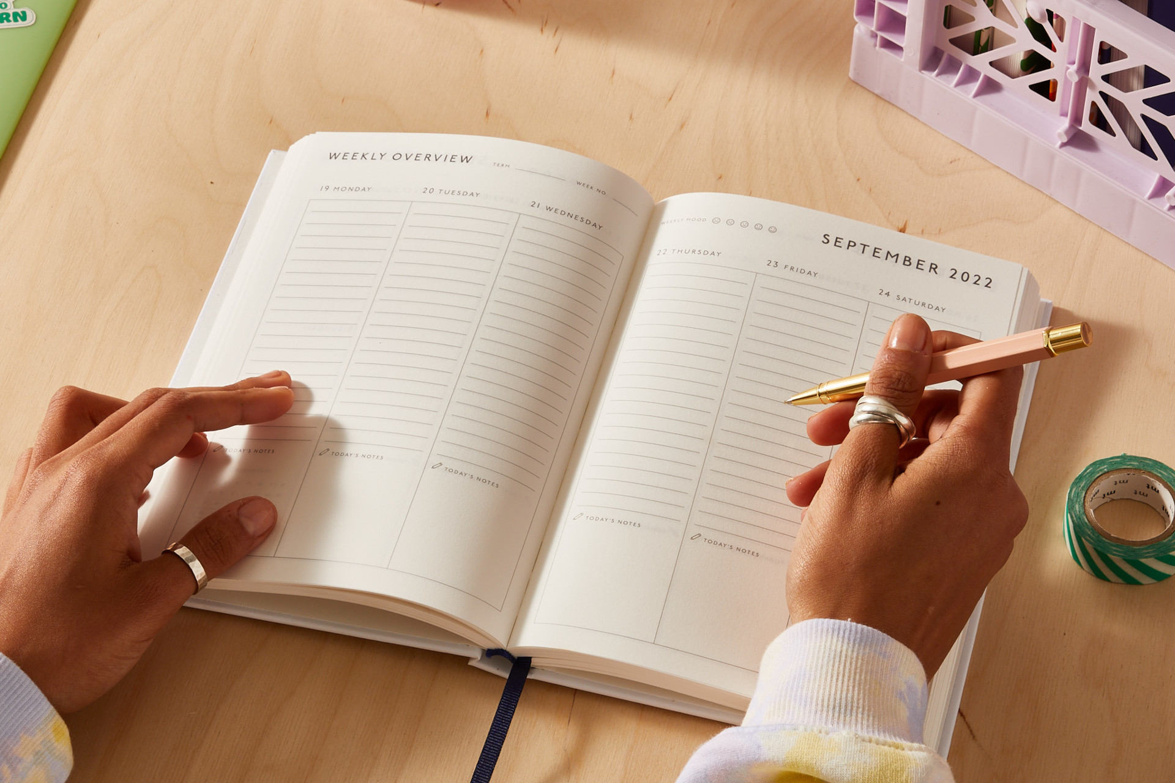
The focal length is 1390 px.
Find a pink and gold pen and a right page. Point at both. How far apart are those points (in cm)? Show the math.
Pink and gold pen: pixel (966, 362), depth ≈ 51.3 cm
Right page: pixel (726, 430), depth ≈ 56.1 cm
Gap in the image plane ≈ 8.8 cm
Depth gap = 56.1 - 51.3 = 4.8 cm
Total distance = √(gap in the image plane² + depth gap²) = √(8.8² + 4.8²) = 10.0 cm
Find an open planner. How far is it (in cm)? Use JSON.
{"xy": [542, 407], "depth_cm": 57.2}
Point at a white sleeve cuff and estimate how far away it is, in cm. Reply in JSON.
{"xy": [841, 681], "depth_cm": 47.1}
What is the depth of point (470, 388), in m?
0.571
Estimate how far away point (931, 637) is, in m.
0.498
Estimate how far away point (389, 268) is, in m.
0.605
